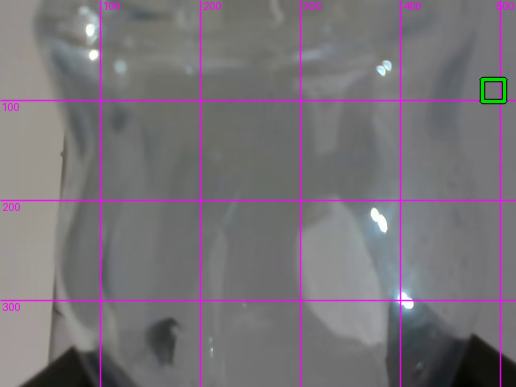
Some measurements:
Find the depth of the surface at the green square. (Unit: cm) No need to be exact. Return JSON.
{"value_cm": 25}
